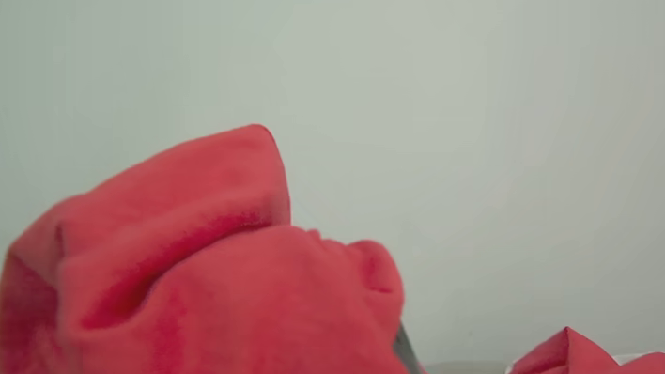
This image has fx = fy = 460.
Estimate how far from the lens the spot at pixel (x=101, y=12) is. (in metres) Estimated at 0.698 m.
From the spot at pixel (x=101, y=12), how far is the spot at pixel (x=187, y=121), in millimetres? Just about 191 mm.
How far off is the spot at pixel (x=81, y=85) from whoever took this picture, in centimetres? 71.7 cm from the camera.
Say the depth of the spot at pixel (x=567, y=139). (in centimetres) 67.1 cm.
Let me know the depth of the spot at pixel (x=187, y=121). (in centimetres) It's about 71.5 cm away.
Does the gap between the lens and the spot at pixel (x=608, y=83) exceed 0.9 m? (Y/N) N.
